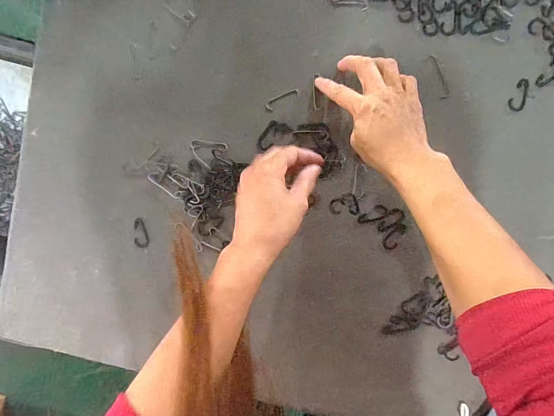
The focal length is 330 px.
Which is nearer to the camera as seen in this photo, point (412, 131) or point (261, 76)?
point (412, 131)

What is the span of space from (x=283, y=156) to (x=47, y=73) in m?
0.303

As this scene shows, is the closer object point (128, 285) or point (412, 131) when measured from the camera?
point (412, 131)

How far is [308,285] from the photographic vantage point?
1.377ft

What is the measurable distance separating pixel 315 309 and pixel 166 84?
0.329 metres

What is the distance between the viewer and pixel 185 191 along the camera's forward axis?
1.309 feet

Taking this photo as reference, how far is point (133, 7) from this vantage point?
1.234 ft

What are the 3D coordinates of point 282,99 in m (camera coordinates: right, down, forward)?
(0.006, -0.127, 0.387)

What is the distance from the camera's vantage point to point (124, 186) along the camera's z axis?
15.81 inches

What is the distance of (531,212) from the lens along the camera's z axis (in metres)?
0.403

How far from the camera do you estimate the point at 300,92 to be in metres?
0.385

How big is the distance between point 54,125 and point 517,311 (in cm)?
48.9

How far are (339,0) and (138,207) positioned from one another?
336 millimetres

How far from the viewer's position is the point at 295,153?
31.8 centimetres

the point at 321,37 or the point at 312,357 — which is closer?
the point at 321,37

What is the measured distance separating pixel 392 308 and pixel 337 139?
0.222m

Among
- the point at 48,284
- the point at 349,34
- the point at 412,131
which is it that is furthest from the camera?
the point at 48,284

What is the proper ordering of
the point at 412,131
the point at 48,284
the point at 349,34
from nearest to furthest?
the point at 412,131, the point at 349,34, the point at 48,284

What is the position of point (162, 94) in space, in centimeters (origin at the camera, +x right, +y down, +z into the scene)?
(-13.5, -13.4, 39.1)

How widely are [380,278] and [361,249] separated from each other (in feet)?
0.148

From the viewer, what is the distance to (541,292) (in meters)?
0.217

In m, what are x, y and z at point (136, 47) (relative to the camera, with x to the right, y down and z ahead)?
(-0.163, -0.186, 0.384)

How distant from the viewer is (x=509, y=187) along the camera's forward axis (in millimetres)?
401
